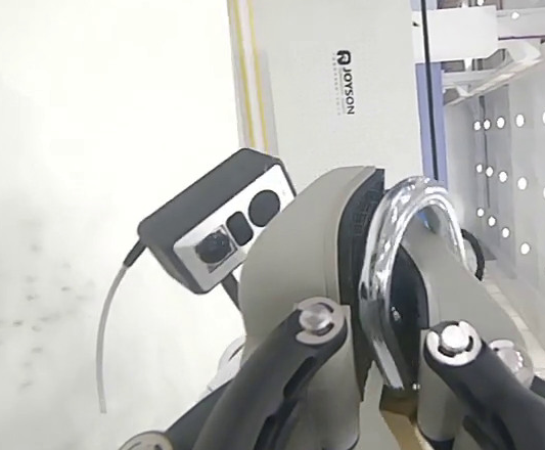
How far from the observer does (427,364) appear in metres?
0.084

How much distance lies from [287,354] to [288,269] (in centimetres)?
2.7

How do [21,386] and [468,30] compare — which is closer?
[21,386]

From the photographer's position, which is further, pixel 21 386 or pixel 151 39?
pixel 151 39

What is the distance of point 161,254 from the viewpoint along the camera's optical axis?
0.703 ft

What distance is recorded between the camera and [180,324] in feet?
1.625

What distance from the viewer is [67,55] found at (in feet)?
1.110

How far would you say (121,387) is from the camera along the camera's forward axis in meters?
0.391

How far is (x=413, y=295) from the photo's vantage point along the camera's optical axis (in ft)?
0.370

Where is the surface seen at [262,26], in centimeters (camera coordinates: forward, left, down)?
(289.7, 6.1, -114.8)

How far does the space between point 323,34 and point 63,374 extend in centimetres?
276.1

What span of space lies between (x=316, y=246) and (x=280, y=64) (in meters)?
2.937

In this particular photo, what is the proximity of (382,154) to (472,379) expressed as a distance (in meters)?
2.830

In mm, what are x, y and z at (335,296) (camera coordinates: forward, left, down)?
(107, -14, 16)

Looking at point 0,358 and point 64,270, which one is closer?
point 0,358

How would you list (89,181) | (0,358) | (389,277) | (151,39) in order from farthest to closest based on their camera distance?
(151,39)
(89,181)
(0,358)
(389,277)

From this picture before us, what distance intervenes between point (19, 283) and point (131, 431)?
0.555ft

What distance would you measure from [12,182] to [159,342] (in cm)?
20.8

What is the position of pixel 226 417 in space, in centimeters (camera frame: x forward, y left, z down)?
(7.9, 0.7, 3.0)

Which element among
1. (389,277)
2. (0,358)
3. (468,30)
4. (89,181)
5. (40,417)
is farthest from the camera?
(468,30)

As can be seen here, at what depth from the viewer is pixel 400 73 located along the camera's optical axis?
105.99 inches

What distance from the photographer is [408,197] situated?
0.388ft

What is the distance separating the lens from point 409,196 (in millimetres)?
118
